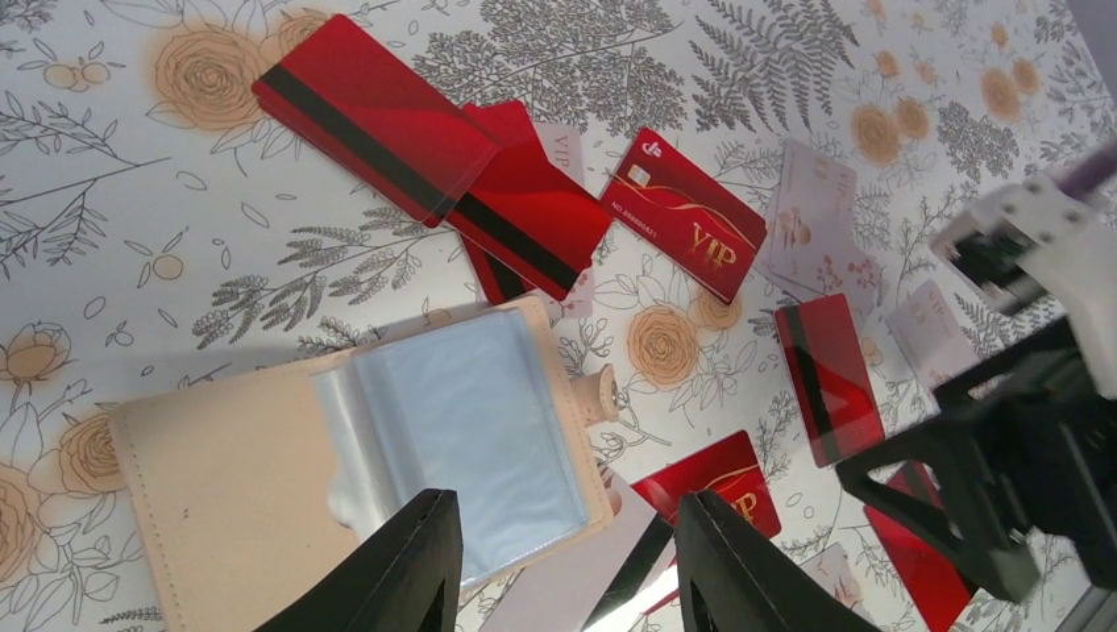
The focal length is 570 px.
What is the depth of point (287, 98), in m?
0.228
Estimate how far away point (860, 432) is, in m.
0.310
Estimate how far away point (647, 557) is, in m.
0.252
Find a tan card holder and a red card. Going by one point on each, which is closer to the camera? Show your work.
Tan card holder: at (227, 454), depth ≈ 18.2 cm
Red card: at (664, 198), depth ≈ 28.8 cm
Comparison: 18.2 < 28.8
Answer: tan card holder
